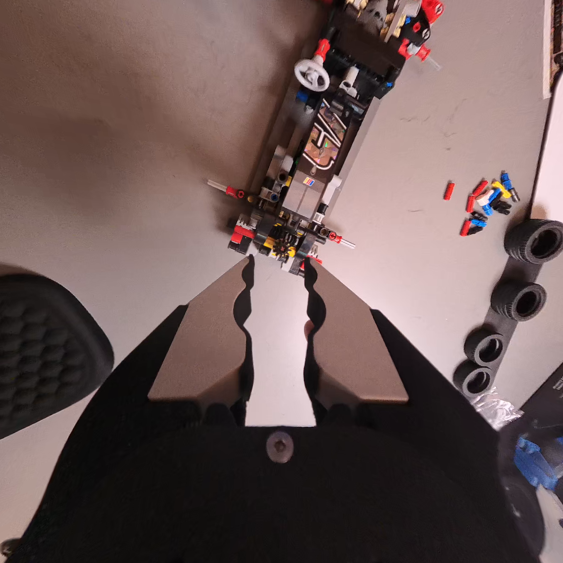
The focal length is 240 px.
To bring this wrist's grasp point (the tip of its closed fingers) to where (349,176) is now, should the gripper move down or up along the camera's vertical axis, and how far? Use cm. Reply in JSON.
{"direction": "up", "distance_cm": 8.0}

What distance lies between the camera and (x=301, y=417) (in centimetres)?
27.9

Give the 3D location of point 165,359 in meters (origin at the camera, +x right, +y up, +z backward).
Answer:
(-0.036, -0.024, -0.072)

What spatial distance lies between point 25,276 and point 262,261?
197 mm

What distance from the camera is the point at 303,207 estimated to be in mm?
161

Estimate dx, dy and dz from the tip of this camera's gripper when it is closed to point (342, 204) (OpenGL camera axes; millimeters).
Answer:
(56, 57, -66)

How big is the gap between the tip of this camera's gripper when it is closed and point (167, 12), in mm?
194

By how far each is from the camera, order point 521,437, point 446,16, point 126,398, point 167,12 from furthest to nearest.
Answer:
point 521,437, point 446,16, point 167,12, point 126,398

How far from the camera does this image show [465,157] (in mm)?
221

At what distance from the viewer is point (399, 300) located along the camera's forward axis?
0.254 m

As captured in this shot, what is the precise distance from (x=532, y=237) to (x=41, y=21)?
0.430 meters

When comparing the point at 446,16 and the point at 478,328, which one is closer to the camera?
the point at 446,16

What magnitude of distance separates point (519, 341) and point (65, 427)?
1.711 feet

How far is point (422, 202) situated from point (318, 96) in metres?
0.137

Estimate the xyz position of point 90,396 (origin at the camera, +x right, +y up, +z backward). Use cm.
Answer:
(-18.9, -11.4, -23.4)

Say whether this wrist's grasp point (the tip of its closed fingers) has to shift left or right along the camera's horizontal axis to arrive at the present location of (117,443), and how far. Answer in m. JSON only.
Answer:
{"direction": "left", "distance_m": 0.037}

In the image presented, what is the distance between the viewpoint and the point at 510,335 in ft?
0.940

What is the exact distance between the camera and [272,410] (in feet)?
0.888

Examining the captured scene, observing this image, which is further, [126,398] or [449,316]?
[449,316]

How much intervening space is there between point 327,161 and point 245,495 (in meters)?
0.169

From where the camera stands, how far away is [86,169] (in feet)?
0.609

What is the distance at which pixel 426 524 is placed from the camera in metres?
0.040

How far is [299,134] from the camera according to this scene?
192 mm

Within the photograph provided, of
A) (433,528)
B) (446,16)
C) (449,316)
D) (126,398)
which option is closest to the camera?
(433,528)

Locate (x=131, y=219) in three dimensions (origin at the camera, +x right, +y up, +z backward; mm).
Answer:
(-126, 53, -199)

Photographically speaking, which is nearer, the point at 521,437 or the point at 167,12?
the point at 167,12

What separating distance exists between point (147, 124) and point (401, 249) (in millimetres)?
248
